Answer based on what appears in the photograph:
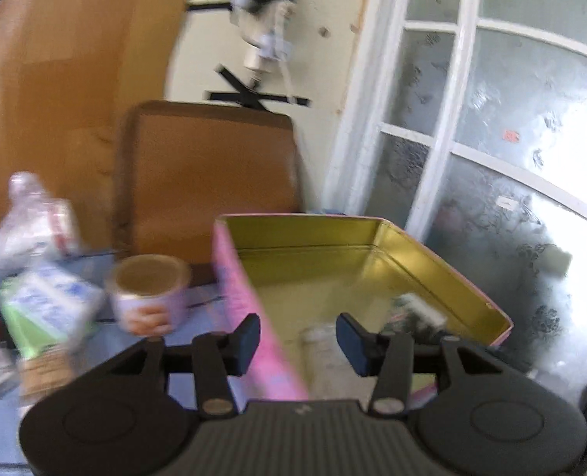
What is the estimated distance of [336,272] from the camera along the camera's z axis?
0.442 meters

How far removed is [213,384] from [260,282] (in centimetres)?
31.7

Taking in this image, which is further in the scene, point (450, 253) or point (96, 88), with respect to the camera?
point (450, 253)

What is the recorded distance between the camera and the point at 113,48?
31.1cm

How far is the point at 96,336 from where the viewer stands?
0.238 meters

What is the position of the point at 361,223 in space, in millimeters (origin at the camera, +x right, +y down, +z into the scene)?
(118, -26, 492)

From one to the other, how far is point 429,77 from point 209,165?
1.596 feet

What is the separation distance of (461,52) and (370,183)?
38.8cm

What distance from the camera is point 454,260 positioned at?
19.32 inches

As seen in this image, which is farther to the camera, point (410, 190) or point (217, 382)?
point (410, 190)

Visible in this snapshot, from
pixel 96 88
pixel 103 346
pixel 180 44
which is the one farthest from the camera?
pixel 180 44

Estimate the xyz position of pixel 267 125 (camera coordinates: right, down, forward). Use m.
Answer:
(-0.051, -0.217, 0.525)

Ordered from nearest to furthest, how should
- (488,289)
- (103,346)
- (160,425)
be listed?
(160,425) < (103,346) < (488,289)

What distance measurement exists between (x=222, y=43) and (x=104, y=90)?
0.719ft

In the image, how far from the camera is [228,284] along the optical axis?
324 mm

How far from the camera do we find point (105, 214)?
16.48 inches

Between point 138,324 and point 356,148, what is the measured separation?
0.612 metres

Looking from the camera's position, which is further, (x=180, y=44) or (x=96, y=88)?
(x=180, y=44)

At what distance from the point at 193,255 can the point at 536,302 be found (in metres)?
0.607

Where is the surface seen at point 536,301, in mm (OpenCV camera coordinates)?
(417, 105, 355)

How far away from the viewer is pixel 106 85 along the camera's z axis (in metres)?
0.337

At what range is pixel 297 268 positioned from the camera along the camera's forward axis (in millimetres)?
428

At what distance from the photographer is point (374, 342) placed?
96 millimetres
